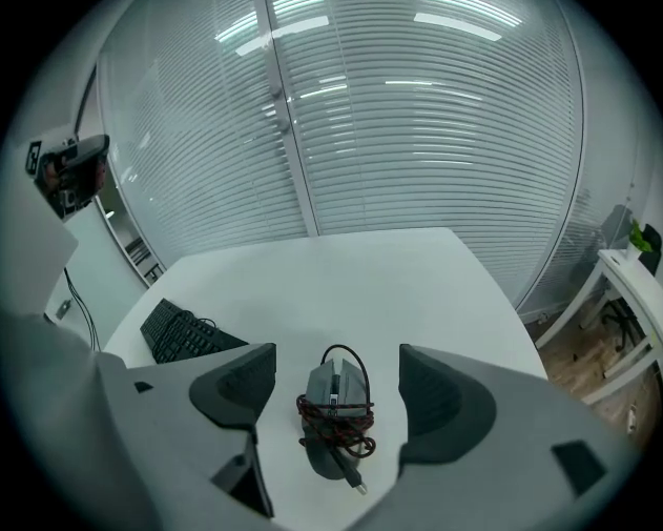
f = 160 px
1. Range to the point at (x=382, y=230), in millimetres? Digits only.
380
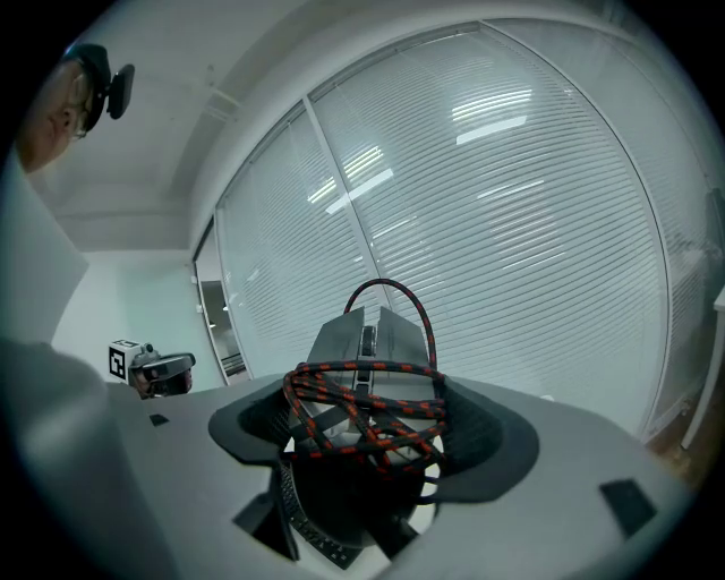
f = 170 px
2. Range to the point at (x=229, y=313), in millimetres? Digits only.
1053
